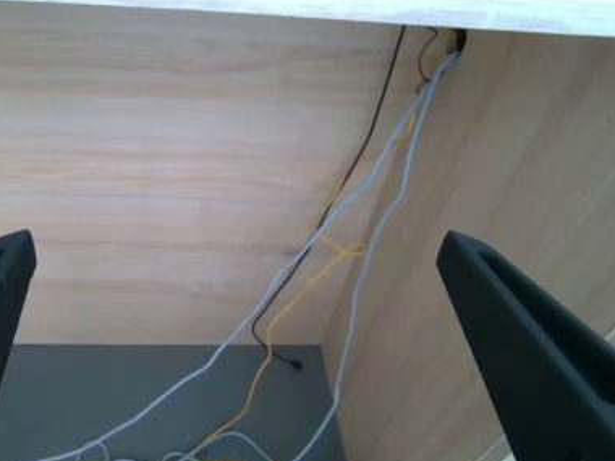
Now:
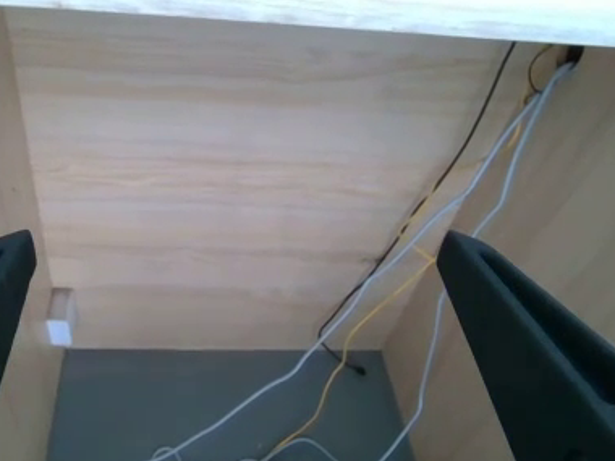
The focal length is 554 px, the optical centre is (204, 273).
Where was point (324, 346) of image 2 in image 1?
[258, 341]
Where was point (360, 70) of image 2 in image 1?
[253, 61]
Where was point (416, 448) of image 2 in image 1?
[345, 441]
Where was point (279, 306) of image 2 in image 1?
[210, 300]
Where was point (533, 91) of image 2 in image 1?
[423, 80]
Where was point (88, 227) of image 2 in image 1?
[6, 220]
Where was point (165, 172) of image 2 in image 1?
[75, 164]
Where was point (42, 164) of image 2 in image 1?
out of view
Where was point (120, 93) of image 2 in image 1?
[18, 85]
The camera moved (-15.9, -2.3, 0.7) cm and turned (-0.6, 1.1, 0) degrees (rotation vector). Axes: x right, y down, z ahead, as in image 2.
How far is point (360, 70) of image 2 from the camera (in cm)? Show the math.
Same point in image 1: (253, 61)
Lens distortion: small
With the camera's turn undone = (253, 61) rotated by (0.6, -1.1, 0) degrees = (242, 55)
Shift in x = 242 − 360 = -118 px
Pixels from centre = 242 − 204 = 38 px
Depth = (focal length × move right − pixels from centre × move ahead) / shift = (554 × (-15.9) − 38 × 0.7) / (-118) = (-8808.6 − 26.6) / (-118) = -8835.2 / (-118) = 74.9 cm
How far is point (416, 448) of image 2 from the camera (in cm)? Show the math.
Same point in image 1: (345, 441)
Lens distortion: small
With the camera's turn undone = (345, 441) rotated by (0.6, -1.1, 0) degrees = (333, 434)
Shift in x = 333 − 416 = -83 px
Pixels from centre = 333 − 204 = 129 px
Depth = (focal length × move right − pixels from centre × move ahead) / shift = (554 × (-15.9) − 129 × 0.7) / (-83) = (-8808.6 − 90.3) / (-83) = -8898.9 / (-83) = 107.2 cm
